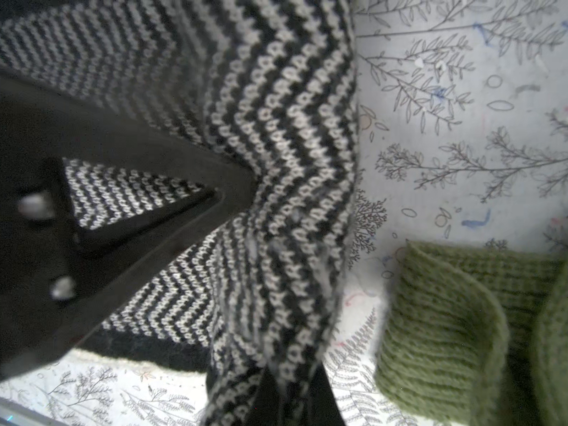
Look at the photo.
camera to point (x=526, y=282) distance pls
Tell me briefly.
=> 11.0 centimetres.
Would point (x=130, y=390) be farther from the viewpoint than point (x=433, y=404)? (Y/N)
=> Y
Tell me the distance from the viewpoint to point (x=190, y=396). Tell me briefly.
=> Somewhere near 17.9 centimetres.
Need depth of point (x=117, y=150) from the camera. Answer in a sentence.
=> The camera is 6.7 centimetres from point (x=117, y=150).
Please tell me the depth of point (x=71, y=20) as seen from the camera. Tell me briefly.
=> 13.3 centimetres from the camera.
